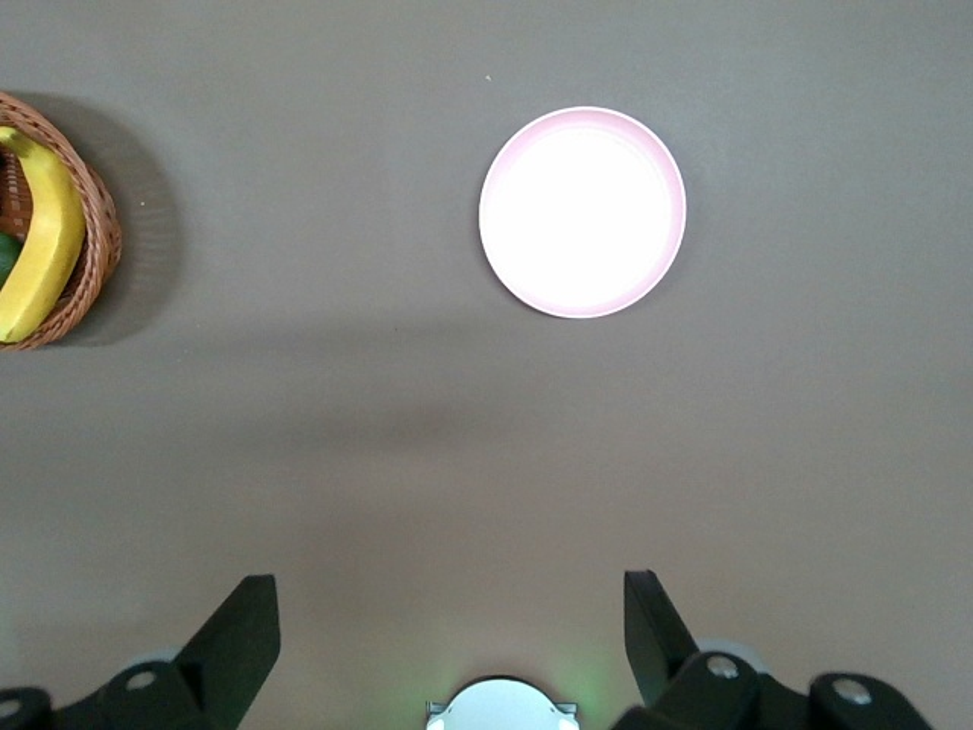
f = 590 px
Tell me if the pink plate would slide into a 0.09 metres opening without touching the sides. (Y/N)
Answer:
N
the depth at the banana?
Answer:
around 0.55 metres
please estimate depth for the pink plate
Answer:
around 0.58 metres
